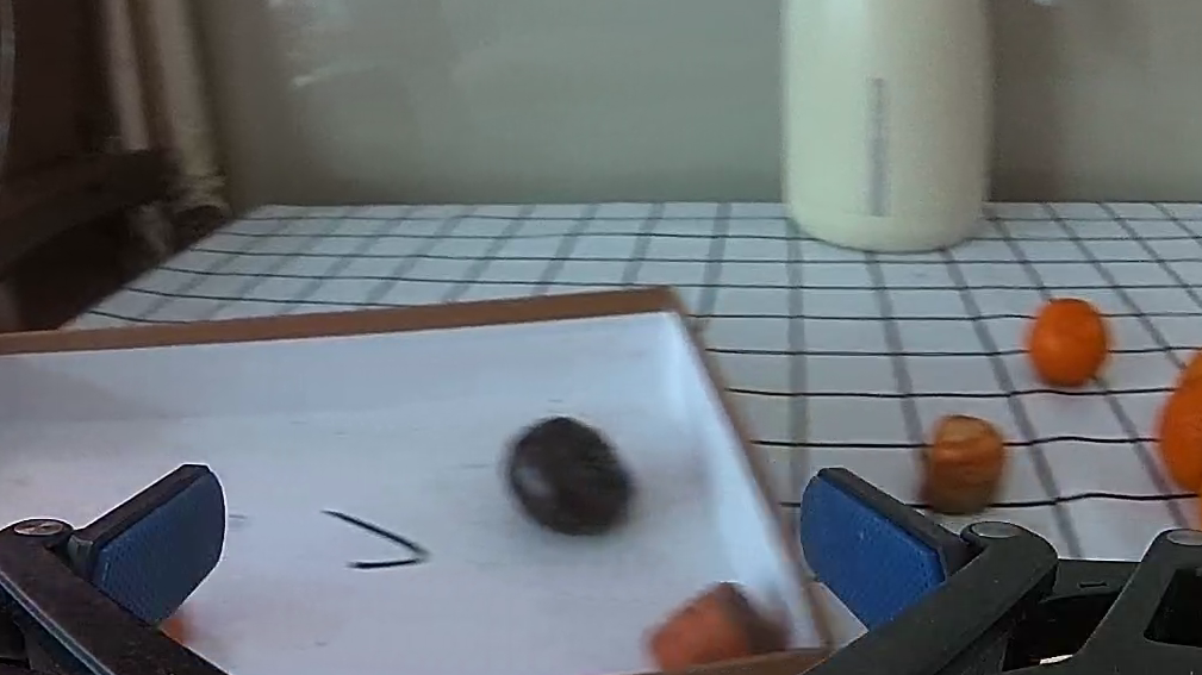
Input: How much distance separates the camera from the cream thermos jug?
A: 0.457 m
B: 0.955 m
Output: A: 0.457 m
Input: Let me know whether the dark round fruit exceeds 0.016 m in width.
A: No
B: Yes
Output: B: Yes
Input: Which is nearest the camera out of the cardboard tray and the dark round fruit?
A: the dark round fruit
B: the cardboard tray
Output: A: the dark round fruit
